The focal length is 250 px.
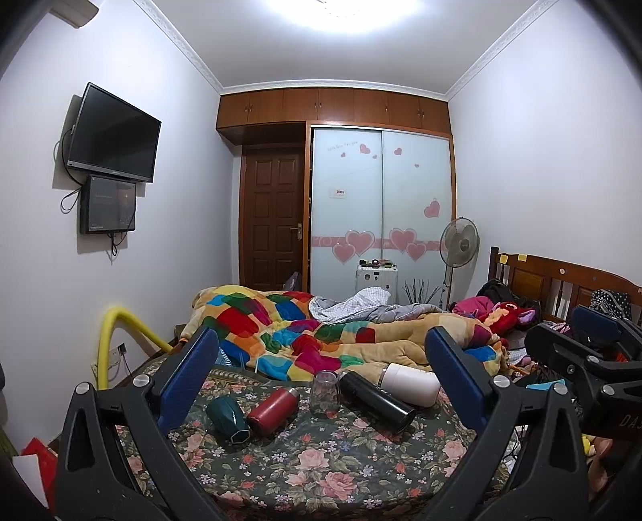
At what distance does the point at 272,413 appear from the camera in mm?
415

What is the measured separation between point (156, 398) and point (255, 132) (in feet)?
9.734

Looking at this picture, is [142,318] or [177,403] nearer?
[177,403]

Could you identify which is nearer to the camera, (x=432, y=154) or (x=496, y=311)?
(x=496, y=311)

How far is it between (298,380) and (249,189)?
9.059ft

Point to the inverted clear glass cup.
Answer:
[325,391]

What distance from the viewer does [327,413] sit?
1.546 feet

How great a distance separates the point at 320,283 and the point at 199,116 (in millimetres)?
2085

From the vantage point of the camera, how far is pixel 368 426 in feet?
1.399

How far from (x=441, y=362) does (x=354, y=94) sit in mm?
2782

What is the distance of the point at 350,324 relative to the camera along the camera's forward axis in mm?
1065

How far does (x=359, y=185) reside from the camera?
7.751ft

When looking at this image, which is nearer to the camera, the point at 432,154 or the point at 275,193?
the point at 432,154

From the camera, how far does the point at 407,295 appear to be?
2.408 m

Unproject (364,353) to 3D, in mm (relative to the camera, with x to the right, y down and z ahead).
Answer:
(164, 363, 886)

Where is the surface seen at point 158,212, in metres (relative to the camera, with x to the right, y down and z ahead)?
(-1.205, -0.338, 1.516)

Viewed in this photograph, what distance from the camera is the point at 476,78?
4.828 feet

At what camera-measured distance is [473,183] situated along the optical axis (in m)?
1.929
